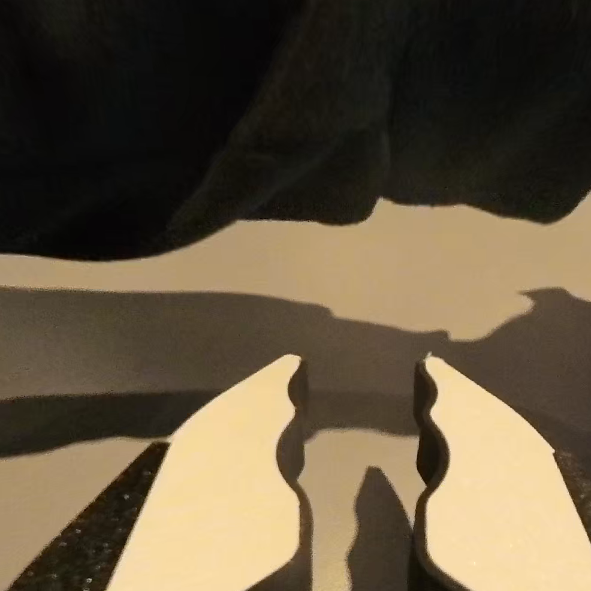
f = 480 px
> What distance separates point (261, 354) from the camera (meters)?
0.235m
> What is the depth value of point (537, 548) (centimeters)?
6.1cm
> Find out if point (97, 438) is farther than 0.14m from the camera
Yes
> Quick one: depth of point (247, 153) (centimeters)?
11.4cm
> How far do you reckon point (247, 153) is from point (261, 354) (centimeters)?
13.5cm
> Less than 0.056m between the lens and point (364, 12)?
No
